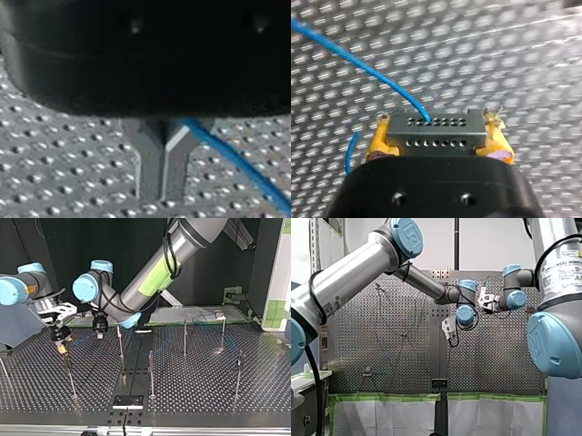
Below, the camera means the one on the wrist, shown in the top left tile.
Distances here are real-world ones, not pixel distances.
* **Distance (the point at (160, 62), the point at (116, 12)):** 11 mm
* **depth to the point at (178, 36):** 84 mm
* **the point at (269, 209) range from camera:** 362 mm
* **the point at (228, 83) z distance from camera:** 91 mm
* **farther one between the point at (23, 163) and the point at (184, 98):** the point at (23, 163)
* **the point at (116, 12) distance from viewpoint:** 80 mm
